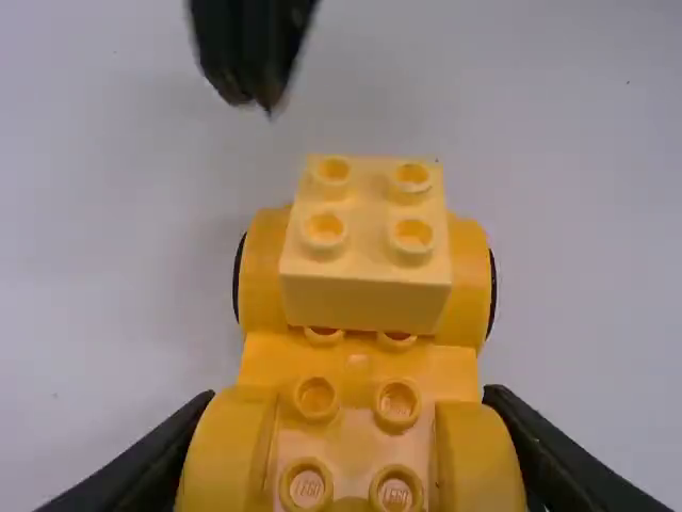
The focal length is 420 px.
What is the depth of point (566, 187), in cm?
15.0
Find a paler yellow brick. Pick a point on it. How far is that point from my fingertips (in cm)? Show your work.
Where the fingertips would meet: pixel (352, 411), depth ≈ 9.5 cm
Paler yellow brick: pixel (364, 251), depth ≈ 7.8 cm
Ahead = object depth - fingertip depth = 7.8 - 9.5 = -1.7 cm
Right of the fingertips ≈ 0.2 cm
Down from the fingertips ≈ -3.6 cm
Distance = √(ahead² + right² + down²) = √((-1.7)² + 0.2² + (-3.6)²) = 4.0 cm
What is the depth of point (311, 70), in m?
0.190
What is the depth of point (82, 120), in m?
0.168
